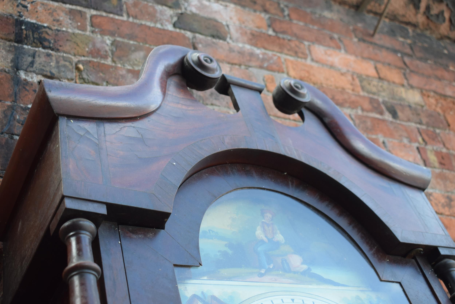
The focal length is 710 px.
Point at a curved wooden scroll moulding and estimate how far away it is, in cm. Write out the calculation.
Pixel: (122, 94)
Opposite edges: (53, 110), (180, 71)
Size in the image = √((180 − 53)² + (110 − 71)²) = 133 px
Real size ≈ 18.7 cm
Distance from the camera = focal length × real size ÷ size in the image = 710 × 18.7 ÷ 133 = 99.8 cm
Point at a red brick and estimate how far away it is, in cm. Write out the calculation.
Pixel: (138, 31)
Opposite edges: (91, 22), (190, 43)
Size in the image = √((190 − 91)² + (43 − 22)²) = 101 px
Real size ≈ 20.6 cm
Distance from the camera = focal length × real size ÷ size in the image = 710 × 20.6 ÷ 101 = 144.8 cm
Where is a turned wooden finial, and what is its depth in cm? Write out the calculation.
Pixel: (290, 96)
Opposite edges: (275, 105), (305, 87)
Size in the image = √((305 − 275)² + (105 − 87)²) = 35 px
Real size ≈ 5.9 cm
Distance from the camera = focal length × real size ÷ size in the image = 710 × 5.9 ÷ 35 = 119.7 cm
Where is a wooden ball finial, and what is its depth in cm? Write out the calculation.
Pixel: (200, 70)
Opposite edges: (187, 54), (213, 86)
Size in the image = √((213 − 187)² + (86 − 54)²) = 41 px
Real size ≈ 6.5 cm
Distance from the camera = focal length × real size ÷ size in the image = 710 × 6.5 ÷ 41 = 112.6 cm
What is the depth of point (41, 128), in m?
0.964
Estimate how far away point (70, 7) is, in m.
1.392
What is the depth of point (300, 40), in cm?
167.3
